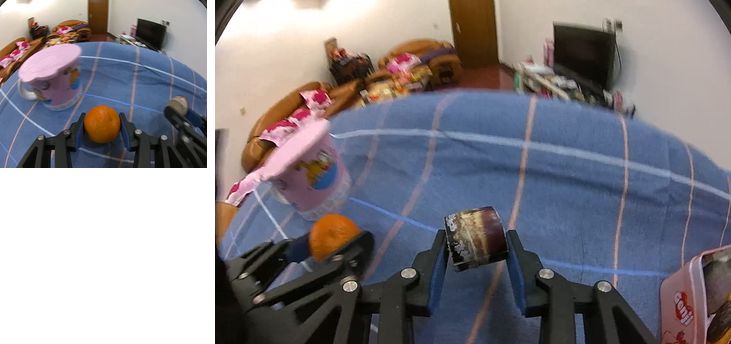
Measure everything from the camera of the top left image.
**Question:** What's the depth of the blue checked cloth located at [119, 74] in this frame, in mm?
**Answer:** 183

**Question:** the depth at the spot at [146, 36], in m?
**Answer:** 1.367

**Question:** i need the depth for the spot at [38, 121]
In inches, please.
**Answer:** 4.4

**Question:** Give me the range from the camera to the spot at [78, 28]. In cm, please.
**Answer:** 260.8

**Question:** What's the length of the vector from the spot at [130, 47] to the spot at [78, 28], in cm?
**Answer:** 319.9

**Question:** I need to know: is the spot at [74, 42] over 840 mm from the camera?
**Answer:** yes

